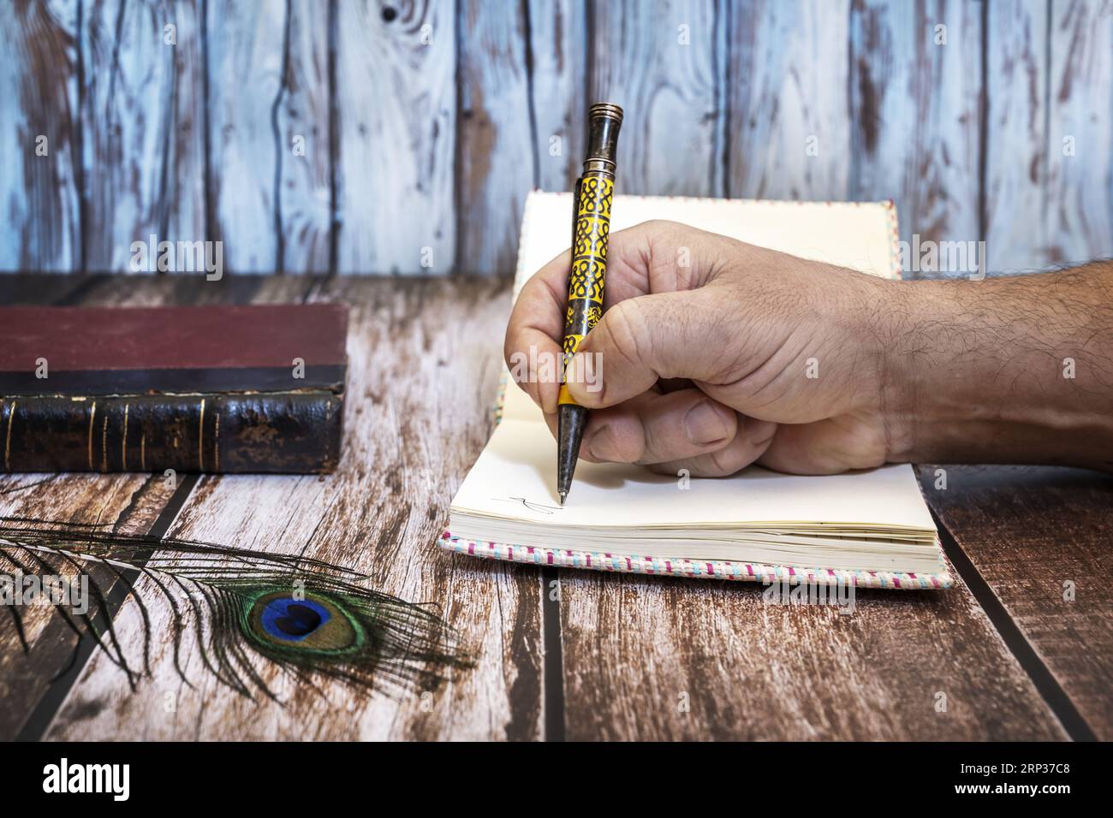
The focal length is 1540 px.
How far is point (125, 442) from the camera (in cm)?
48.0
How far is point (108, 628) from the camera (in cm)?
40.2
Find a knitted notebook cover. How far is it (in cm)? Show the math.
Pixel: (777, 240)
Endpoints: (670, 573), (746, 204)
Apparent size = √((746 − 670)² + (573 − 204)²) = 377 px
Physical size ≈ 13.5 cm
Depth = focal length × physical size / apparent size = 1540 × 13.5 / 377 = 55.1 cm
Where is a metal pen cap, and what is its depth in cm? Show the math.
Pixel: (602, 138)
Endpoints: (598, 171), (607, 103)
Apparent size = √((607 − 598)² + (171 − 103)²) = 69 px
Physical size ≈ 2.0 cm
Depth = focal length × physical size / apparent size = 1540 × 2.0 / 69 = 44.6 cm
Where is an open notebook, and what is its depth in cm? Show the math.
Pixel: (708, 507)
Endpoints: (455, 499), (908, 467)
Apparent size = √((908 − 455)² + (499 − 467)²) = 454 px
Physical size ≈ 12.8 cm
Depth = focal length × physical size / apparent size = 1540 × 12.8 / 454 = 43.4 cm
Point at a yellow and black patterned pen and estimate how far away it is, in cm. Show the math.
Pixel: (586, 274)
Endpoints: (560, 500), (604, 103)
Apparent size = √((604 − 560)² + (500 − 103)²) = 399 px
Physical size ≈ 11.7 cm
Depth = focal length × physical size / apparent size = 1540 × 11.7 / 399 = 45.2 cm
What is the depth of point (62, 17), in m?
0.67
